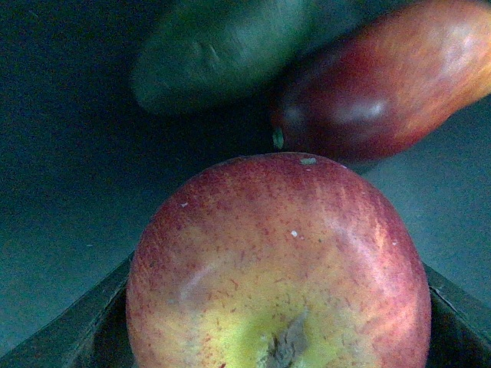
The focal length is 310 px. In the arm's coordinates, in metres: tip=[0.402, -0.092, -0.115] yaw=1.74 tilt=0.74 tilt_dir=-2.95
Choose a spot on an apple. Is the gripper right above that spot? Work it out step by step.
Apple: pixel (277, 262)
Where the gripper would land: (269, 256)
Error right in the image ≈ -0.002 m
Error up in the image ≈ -0.001 m
Image right, in the arm's axes = (cos(yaw), sin(yaw)) = (cos(1.74), sin(1.74)) = (-0.168, 0.986)
Image up, in the arm's axes = (-sin(yaw), cos(yaw)) = (-0.986, -0.168)
Move = error right · image right + error up · image up = -0.002 · (-0.168, 0.986) + (-0.001) · (-0.986, -0.168) = (0.001, -0.002) m
Goal = tip + move = (0.402, -0.092) + (0.001, -0.002) = (0.403, -0.094) m
Distance to move = √(0.001² + (-0.002)²) = 0.002 m
Lined up (within 0.02 m)? 0.002 < 0.02, so yes
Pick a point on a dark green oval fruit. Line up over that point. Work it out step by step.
Dark green oval fruit: pixel (210, 51)
Where the gripper would land: (269, 256)
Error right in the image ≈ -0.024 m
Error up in the image ≈ 0.083 m
Image right, in the arm's axes = (cos(yaw), sin(yaw)) = (cos(1.74), sin(1.74)) = (-0.168, 0.986)
Image up, in the arm's axes = (-sin(yaw), cos(yaw)) = (-0.986, -0.168)
Move = error right · image right + error up · image up = -0.024 · (-0.168, 0.986) + 0.083 · (-0.986, -0.168) = (-0.078, -0.038) m
Goal = tip + move = (0.402, -0.092) + (-0.078, -0.038) = (0.324, -0.130) m
Distance to move = √((-0.078)² + (-0.038)²) = 0.087 m
Lined up before moving (within 0.02 m)? 0.087 ≥ 0.02, so no
